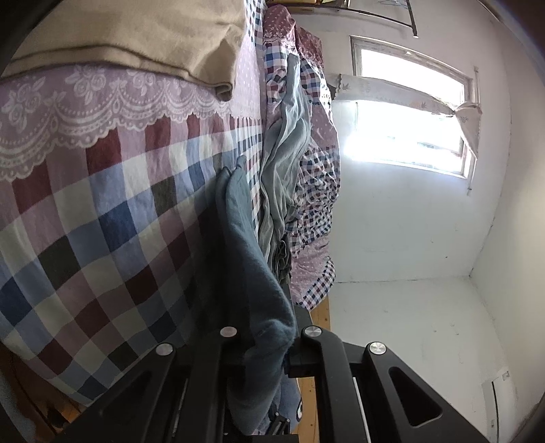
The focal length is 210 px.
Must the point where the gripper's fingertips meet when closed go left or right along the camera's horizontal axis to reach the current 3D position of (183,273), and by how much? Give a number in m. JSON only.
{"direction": "left", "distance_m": 0.076}

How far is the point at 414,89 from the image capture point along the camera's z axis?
86.4 cm

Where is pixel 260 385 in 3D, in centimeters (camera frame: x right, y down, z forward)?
(-0.3, 6.3, 7.2)

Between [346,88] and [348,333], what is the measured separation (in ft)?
5.613

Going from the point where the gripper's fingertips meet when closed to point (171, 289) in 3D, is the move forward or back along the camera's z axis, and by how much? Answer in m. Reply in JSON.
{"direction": "forward", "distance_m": 0.031}

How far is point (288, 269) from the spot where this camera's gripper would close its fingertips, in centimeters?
61.6

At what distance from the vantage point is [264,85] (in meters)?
0.512

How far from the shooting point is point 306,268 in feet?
3.780

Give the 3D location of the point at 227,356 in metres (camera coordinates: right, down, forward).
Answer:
(-0.016, 0.048, 0.073)

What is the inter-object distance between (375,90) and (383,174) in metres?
0.628

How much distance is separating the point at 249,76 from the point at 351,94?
36.59 inches

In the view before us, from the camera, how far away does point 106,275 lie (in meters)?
0.104

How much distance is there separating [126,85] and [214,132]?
0.411 ft

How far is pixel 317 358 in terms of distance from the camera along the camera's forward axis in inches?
2.75

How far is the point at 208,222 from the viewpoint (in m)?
0.212

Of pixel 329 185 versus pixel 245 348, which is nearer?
pixel 245 348

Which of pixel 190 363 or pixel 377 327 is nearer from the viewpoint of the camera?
pixel 190 363

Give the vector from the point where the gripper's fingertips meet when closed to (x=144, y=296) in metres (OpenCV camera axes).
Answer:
(-0.092, 0.011, 0.003)

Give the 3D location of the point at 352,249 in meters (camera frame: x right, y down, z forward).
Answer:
(0.737, 0.111, 1.718)

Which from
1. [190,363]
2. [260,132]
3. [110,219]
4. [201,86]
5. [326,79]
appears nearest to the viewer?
[190,363]

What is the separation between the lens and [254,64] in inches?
16.73

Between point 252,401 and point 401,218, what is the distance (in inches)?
71.17

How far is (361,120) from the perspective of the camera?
1.239 m

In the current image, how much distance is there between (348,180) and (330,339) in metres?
1.515

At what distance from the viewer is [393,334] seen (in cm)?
134.2

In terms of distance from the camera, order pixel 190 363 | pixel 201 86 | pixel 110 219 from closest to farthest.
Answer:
pixel 190 363
pixel 110 219
pixel 201 86
